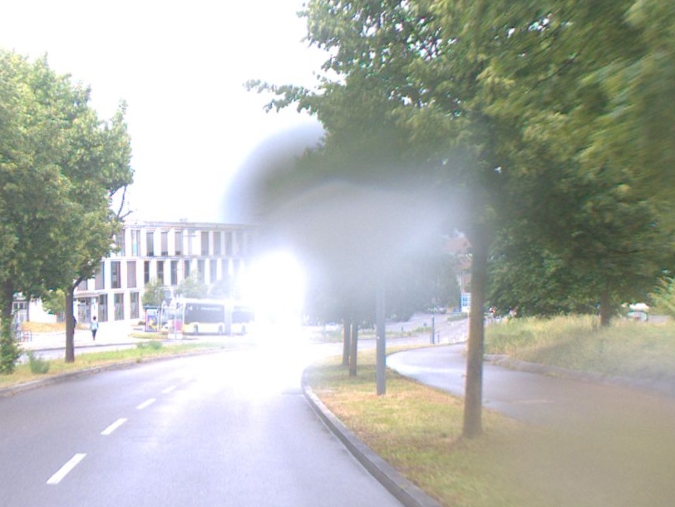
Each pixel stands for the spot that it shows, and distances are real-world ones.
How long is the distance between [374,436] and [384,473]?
3.37 m

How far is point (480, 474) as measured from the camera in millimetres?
12944

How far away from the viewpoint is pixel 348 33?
49.0 feet

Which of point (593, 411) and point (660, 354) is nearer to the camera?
point (593, 411)

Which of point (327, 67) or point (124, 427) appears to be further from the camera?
point (124, 427)

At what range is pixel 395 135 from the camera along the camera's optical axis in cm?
1604

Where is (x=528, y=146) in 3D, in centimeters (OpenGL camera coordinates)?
(193, 102, -1402)

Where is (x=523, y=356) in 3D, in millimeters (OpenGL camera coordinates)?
(5521, -2958, -40772)

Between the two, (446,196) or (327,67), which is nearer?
(446,196)

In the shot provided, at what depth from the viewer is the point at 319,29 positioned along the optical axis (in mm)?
14722

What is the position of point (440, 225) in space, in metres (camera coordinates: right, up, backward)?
(1.18, 0.30, -15.82)

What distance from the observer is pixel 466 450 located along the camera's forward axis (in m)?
14.9

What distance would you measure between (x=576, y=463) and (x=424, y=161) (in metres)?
3.65

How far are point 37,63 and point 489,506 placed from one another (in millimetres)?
27173

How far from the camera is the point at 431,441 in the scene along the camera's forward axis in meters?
15.9

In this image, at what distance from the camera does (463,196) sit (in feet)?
44.6

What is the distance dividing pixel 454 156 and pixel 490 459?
301 cm

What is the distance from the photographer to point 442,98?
14964 mm

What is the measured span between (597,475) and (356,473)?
276cm

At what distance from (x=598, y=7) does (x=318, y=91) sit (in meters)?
8.95

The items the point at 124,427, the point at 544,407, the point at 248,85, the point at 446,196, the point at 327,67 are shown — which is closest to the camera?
the point at 446,196

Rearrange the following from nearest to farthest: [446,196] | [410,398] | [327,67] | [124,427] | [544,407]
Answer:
[446,196], [327,67], [124,427], [544,407], [410,398]

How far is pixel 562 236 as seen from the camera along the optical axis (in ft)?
48.0
